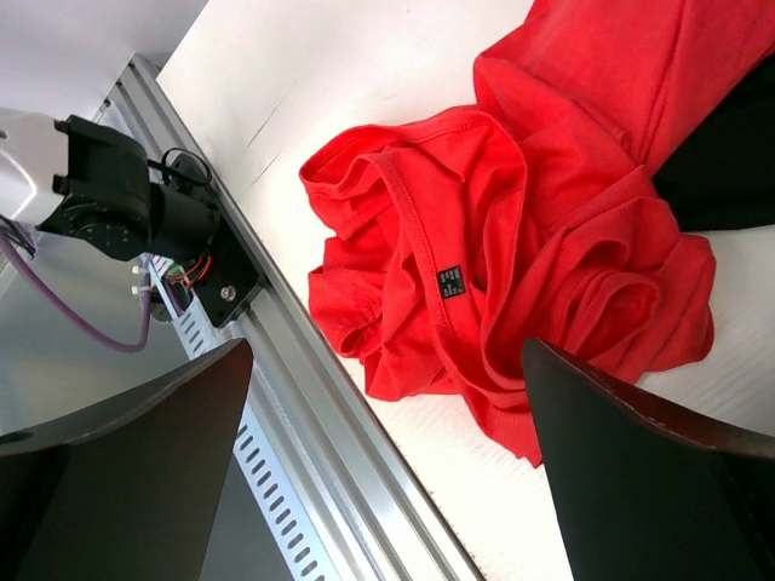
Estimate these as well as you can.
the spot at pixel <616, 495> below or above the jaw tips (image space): below
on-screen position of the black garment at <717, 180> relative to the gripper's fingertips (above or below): above
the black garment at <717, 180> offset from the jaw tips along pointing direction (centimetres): 12
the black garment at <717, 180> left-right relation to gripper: right
